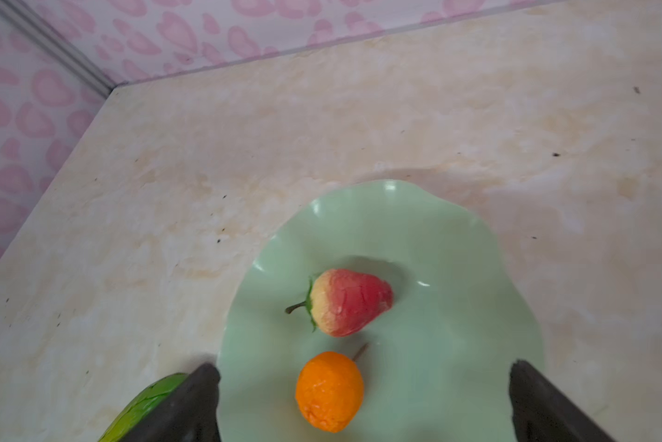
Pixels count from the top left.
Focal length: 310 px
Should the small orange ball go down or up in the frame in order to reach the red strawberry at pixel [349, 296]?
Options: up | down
up
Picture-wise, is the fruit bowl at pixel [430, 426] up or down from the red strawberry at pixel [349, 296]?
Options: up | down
down
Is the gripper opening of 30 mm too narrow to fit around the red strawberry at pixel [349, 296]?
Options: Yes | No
Yes
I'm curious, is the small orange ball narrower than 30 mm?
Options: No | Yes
No
